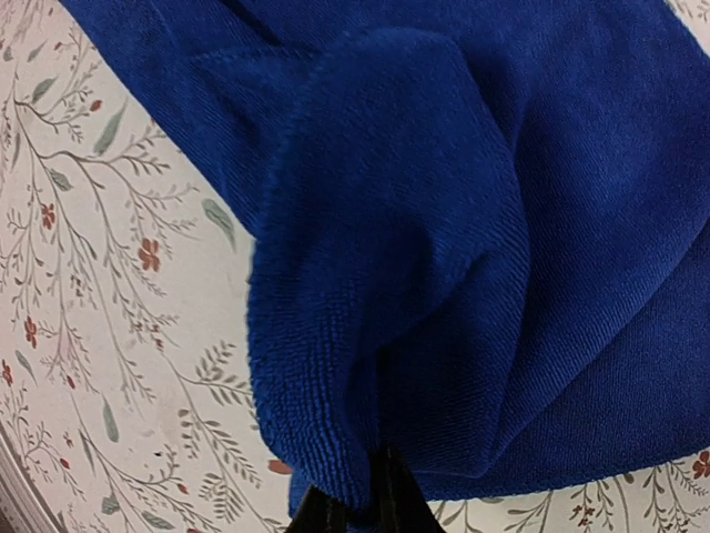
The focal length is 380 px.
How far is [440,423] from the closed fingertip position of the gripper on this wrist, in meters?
0.026

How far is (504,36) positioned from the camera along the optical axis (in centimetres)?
10.2

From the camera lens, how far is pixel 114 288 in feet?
0.486

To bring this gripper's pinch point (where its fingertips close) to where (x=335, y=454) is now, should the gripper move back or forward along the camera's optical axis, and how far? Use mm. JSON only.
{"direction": "back", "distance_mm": 21}

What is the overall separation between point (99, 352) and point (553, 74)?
22.4 centimetres

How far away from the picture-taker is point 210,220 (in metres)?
0.136

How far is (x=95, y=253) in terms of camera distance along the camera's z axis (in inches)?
5.94

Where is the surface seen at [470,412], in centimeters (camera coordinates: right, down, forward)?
(3.3, 4.3, 10.1)

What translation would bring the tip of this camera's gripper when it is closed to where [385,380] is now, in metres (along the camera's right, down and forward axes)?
(0.007, -0.019, 0.013)

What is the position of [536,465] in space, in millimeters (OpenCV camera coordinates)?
(62, 69, 108)

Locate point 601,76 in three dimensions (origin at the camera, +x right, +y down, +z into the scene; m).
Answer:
(0.084, -0.064, 0.100)

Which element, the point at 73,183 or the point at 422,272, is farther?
the point at 73,183

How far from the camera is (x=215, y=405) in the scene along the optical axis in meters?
0.138

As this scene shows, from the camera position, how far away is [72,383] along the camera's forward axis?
0.160 m

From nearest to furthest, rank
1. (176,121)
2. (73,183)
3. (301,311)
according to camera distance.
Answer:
(301,311) < (176,121) < (73,183)

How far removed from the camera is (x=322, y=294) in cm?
8.8

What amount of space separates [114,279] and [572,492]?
21.2 cm

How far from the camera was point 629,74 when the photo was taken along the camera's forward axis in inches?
3.82

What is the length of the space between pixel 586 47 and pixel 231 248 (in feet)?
0.485

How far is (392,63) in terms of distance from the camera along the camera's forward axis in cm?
9.6

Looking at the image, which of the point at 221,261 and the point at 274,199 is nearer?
the point at 274,199

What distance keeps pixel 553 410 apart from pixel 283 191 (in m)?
0.107

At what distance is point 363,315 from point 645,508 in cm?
14.7

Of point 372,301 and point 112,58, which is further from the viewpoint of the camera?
point 112,58

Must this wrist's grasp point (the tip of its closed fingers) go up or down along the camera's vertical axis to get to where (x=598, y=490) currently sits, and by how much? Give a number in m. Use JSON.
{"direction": "down", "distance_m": 0.034}

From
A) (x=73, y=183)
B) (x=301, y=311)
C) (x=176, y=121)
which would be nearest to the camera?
(x=301, y=311)

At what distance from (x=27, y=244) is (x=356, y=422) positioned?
0.220m
